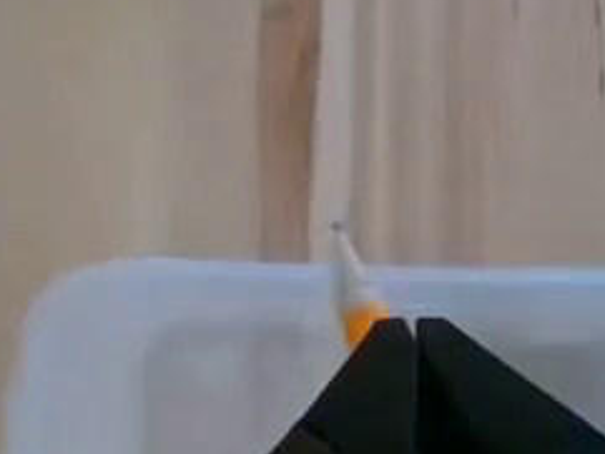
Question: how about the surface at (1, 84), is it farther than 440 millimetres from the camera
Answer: No

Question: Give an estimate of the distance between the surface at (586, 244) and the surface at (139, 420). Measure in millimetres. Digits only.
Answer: 105

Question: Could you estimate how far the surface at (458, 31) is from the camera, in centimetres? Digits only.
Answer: 18.6

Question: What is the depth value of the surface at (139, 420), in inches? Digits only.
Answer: 7.2

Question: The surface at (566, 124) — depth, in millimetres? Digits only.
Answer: 177

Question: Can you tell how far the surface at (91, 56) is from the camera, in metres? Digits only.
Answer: 0.205

